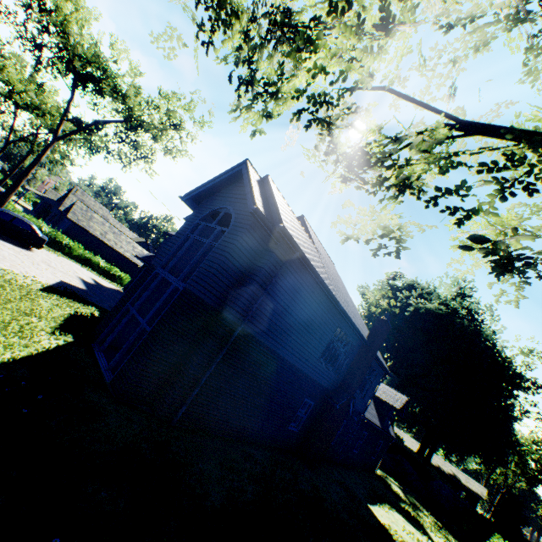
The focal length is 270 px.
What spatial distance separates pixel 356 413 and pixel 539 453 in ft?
251

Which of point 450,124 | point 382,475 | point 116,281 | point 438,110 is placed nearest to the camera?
point 438,110

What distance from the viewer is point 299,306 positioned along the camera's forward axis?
36.0 feet

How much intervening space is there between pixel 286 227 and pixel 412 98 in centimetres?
665

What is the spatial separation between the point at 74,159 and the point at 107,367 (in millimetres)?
67386

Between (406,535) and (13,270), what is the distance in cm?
2298

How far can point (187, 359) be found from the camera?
8.58m

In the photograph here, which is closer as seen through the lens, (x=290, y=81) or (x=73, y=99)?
(x=290, y=81)

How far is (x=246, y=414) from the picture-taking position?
10.5 meters

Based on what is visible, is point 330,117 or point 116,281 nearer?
point 330,117

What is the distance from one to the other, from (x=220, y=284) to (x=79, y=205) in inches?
1316

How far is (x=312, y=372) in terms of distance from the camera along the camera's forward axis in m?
12.9

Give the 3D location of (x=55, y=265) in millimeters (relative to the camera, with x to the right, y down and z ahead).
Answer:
(-14340, -366, 18031)

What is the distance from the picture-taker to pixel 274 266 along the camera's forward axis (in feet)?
31.0

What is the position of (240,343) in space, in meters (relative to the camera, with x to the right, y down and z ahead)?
(-1.06, 2.49, 9.31)

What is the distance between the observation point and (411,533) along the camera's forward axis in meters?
14.2

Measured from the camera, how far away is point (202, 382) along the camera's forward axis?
8508mm

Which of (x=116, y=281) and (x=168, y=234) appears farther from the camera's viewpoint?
(x=116, y=281)

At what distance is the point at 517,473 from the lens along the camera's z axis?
63.5m

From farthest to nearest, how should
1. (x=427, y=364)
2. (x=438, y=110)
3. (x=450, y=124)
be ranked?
(x=427, y=364)
(x=450, y=124)
(x=438, y=110)

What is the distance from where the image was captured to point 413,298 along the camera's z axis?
47281mm

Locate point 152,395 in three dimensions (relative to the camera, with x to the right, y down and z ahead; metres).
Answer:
(-3.59, 3.77, 8.23)

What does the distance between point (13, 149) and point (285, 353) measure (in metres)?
96.1
